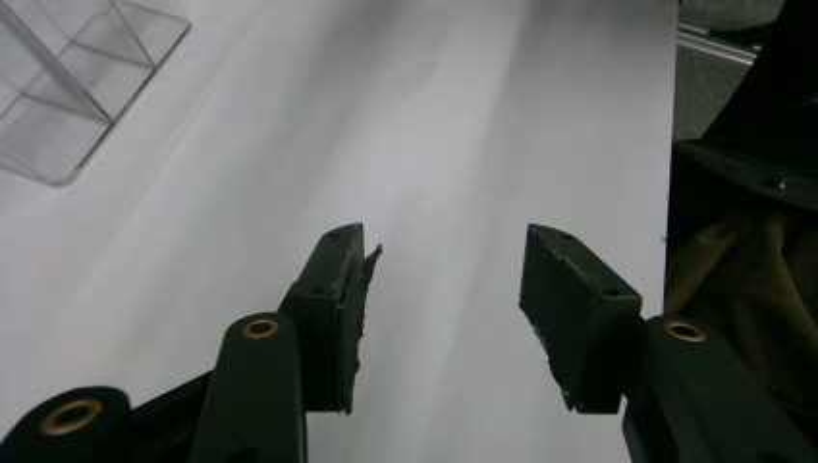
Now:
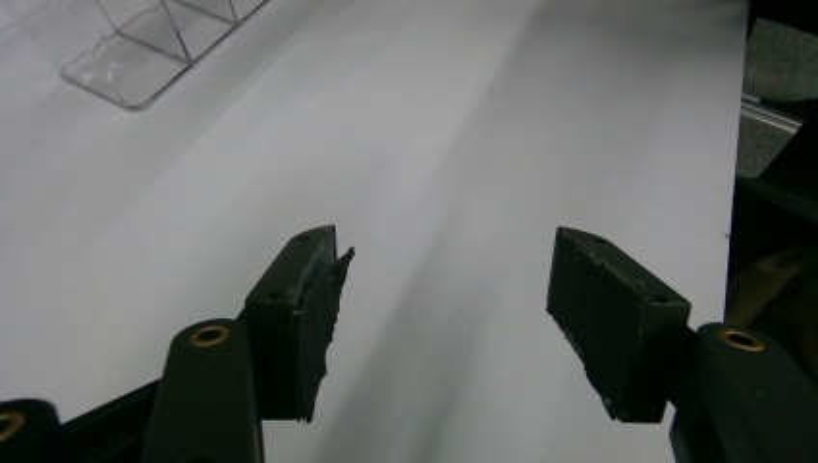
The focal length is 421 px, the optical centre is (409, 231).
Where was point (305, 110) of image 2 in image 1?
[241, 160]
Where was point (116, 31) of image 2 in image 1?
[21, 93]
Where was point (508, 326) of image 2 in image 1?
[463, 361]
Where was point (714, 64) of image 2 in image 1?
[646, 50]
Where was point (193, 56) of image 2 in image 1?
[114, 113]
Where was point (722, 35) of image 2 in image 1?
[653, 16]
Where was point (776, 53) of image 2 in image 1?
out of view
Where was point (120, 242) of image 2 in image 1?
[72, 333]
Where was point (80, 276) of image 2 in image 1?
[36, 377]
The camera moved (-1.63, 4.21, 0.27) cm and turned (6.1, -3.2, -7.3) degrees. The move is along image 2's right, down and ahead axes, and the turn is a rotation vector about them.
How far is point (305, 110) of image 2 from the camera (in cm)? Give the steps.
In image 1: (241, 160)
Lens distortion: small
Corrected for the turn = (241, 160) rotated by (-6.1, 3.2, 7.3) degrees = (277, 188)
Shift in y = 188 - 110 = 78 px
Pixels from centre = 188 - 231 = -43 px
Depth = (focal length · move down - pixels from centre · move ahead) / shift = (421 · 4.21 - (-43) · 0.27) / 78 = (1772.41 - (-11.61)) / 78 = 1784.02 / 78 = 22.9 cm
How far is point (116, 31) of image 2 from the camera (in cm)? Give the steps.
In image 1: (21, 93)
Lens distortion: small
Corrected for the turn = (21, 93) rotated by (-6.1, 3.2, 7.3) degrees = (90, 104)
Shift in y = 104 - 31 = 73 px
Pixels from centre = 104 - 231 = -127 px
Depth = (focal length · move down - pixels from centre · move ahead) / shift = (421 · 4.21 - (-127) · 0.27) / 73 = (1772.41 - (-34.29)) / 73 = 1806.7 / 73 = 24.7 cm
